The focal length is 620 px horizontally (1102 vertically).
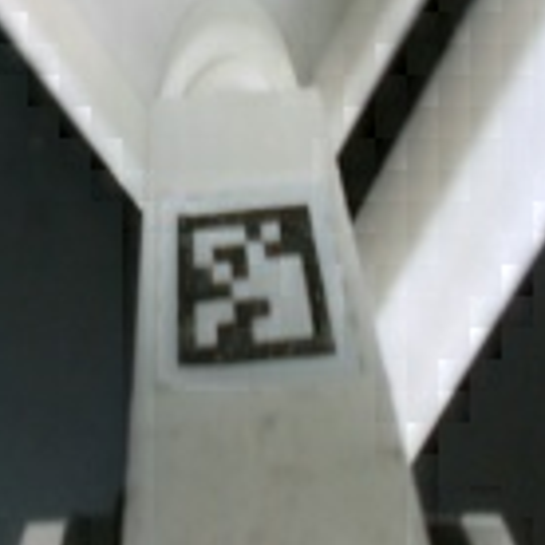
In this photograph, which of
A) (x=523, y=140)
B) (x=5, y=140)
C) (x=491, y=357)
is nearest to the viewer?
(x=523, y=140)

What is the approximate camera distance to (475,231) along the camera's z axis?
13.4cm

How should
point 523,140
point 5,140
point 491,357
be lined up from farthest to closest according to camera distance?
point 491,357, point 5,140, point 523,140

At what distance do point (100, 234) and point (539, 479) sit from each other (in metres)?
0.128

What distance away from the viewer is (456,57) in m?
0.146

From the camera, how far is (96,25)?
14.7cm

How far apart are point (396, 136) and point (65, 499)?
0.107 meters

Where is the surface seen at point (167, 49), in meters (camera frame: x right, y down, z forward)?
(-0.025, -0.031, 0.149)

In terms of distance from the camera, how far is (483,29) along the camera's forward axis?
0.140m

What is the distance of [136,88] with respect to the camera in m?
0.151

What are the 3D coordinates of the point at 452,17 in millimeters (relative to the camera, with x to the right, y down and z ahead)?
(43, -35, 153)

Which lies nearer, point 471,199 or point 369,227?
point 471,199

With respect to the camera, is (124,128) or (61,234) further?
(61,234)

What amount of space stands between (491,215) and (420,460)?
0.192 ft

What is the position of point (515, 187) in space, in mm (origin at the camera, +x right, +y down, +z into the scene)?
(50, -10, 132)

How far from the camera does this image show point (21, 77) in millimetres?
149

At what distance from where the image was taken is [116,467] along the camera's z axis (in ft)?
0.570

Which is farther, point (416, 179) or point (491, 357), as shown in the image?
point (491, 357)

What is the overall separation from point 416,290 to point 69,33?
0.083 meters

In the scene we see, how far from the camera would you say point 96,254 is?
0.525 ft

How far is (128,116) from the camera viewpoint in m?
0.141
